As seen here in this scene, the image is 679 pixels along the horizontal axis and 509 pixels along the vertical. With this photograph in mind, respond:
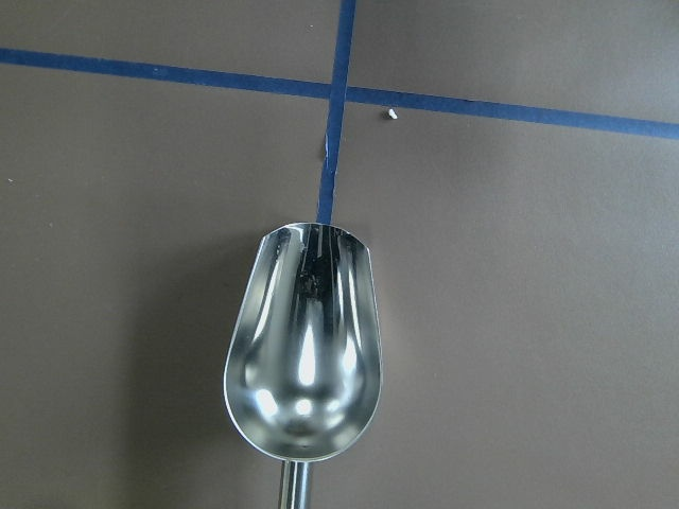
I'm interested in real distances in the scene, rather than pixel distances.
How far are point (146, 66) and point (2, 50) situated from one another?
9.8cm

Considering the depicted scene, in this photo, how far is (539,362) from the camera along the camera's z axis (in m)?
0.35

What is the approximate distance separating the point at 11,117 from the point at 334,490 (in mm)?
342

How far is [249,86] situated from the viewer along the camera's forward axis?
0.33 meters

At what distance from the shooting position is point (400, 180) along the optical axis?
337mm

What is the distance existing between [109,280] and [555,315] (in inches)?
12.25

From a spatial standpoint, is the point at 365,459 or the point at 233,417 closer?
the point at 233,417

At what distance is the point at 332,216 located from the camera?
1.110 feet

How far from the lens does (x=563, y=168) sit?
0.34 metres

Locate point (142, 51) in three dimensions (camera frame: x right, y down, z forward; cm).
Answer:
(-13.3, -13.6, 33.0)

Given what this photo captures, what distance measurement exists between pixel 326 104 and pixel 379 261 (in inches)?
4.46

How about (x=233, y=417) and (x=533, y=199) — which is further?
(x=533, y=199)

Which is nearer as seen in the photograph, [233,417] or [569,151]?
[233,417]

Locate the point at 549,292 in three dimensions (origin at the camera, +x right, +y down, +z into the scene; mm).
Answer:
(146, 27, 343)

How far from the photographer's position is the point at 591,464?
35.1 centimetres

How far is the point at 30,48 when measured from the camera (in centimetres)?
32.9

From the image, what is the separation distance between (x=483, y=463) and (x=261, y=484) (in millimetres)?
159

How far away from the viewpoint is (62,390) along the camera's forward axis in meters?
0.34

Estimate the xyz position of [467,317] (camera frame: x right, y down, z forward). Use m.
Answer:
(0.089, 0.045, 0.344)

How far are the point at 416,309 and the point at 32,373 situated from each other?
0.27 meters

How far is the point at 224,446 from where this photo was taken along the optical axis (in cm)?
34.6
